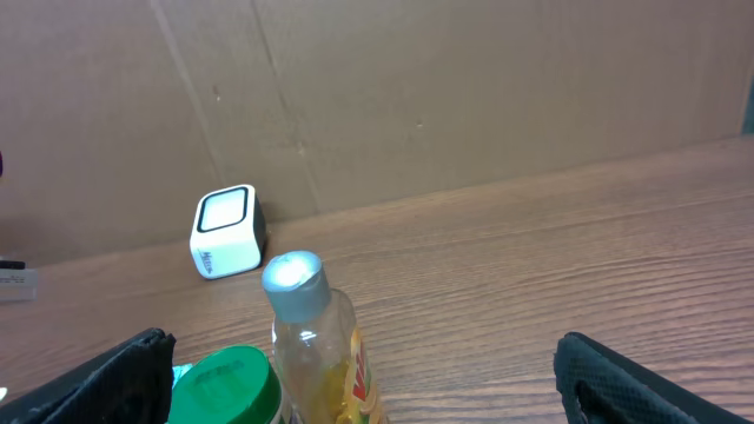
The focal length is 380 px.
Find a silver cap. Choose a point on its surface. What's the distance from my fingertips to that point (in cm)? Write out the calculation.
Where the fingertips would meet: at (372, 350), depth ≈ 9.5 cm
Silver cap: at (295, 280), depth ≈ 18.3 cm
Forward = object depth − fingertip depth = 18.3 − 9.5 = 8.8 cm
Right of the fingertips ≈ -3.7 cm
Down from the fingertips ≈ -0.1 cm
Total distance = √(forward² + right² + down²) = √(8.8² + (-3.7)² + (-0.1)²) = 9.5 cm
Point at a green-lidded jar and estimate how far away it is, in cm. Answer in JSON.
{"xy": [229, 390], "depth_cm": 23.4}
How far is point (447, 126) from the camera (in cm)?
58.3
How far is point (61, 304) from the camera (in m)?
0.572
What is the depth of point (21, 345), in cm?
49.2
